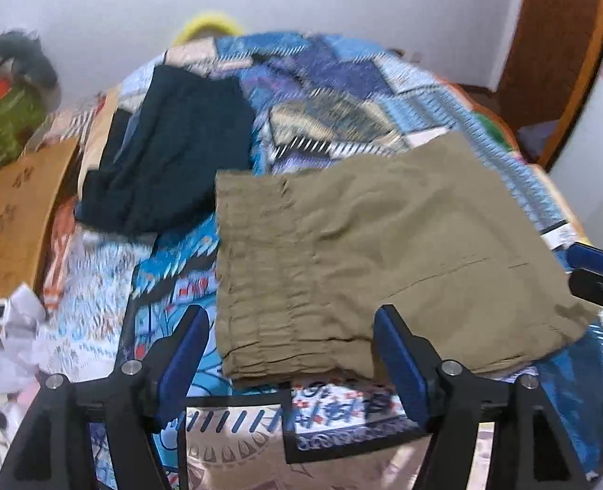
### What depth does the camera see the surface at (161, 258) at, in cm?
34.6 cm.

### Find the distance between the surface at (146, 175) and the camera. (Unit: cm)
34.9 cm.

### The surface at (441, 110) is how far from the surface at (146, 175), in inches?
21.4 in.

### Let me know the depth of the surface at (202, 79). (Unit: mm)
441 mm.

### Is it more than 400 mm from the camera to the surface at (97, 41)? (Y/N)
Y.

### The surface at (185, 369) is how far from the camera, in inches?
3.2 in.

